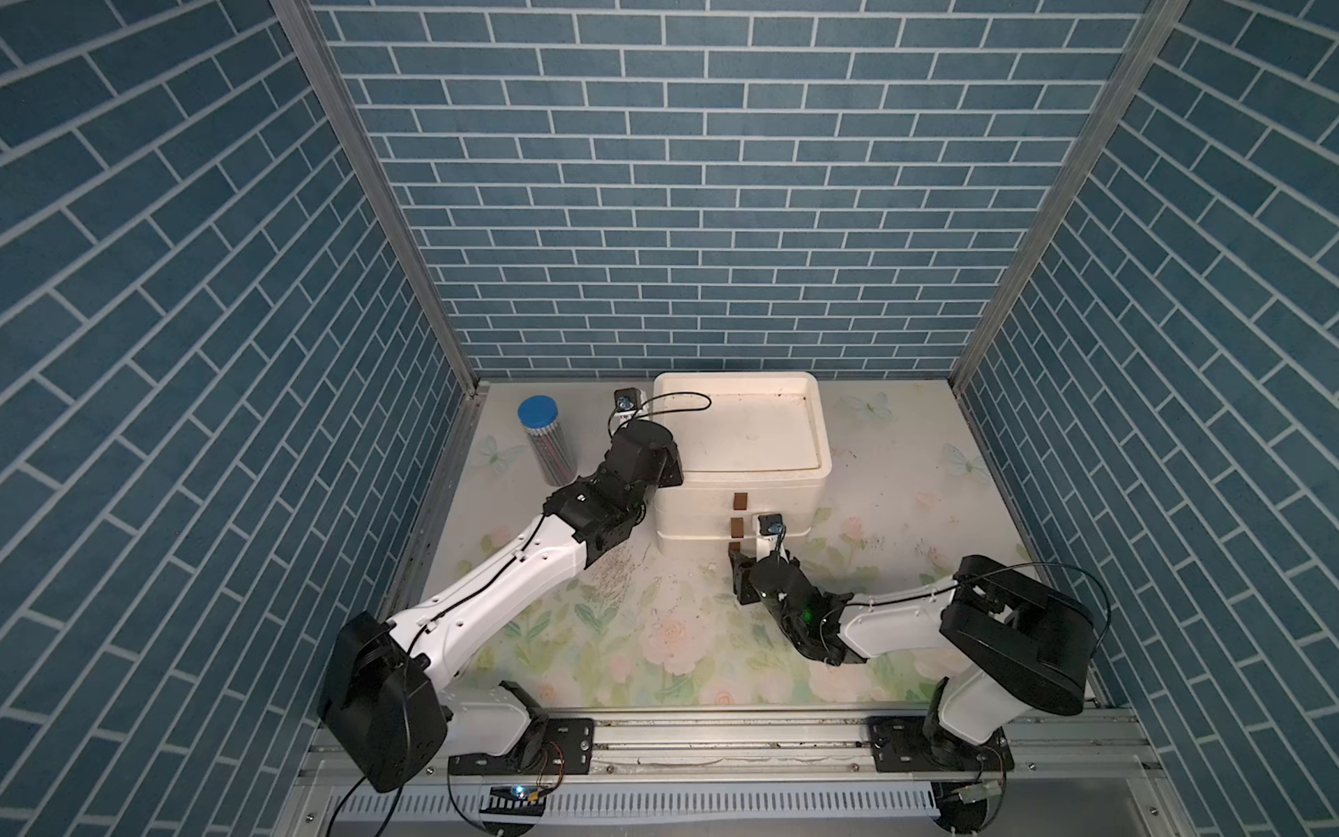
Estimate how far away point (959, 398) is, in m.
1.280
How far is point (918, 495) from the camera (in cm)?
104.4
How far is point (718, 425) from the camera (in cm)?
83.6
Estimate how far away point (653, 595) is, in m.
0.906
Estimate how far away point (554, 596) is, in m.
0.900
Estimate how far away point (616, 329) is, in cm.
116.0
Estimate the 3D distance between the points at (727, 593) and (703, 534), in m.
0.112
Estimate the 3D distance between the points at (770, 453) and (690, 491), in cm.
14.0
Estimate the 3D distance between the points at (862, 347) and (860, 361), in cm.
4.6
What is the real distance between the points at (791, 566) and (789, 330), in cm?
61.9
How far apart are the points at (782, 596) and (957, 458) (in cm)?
64.7
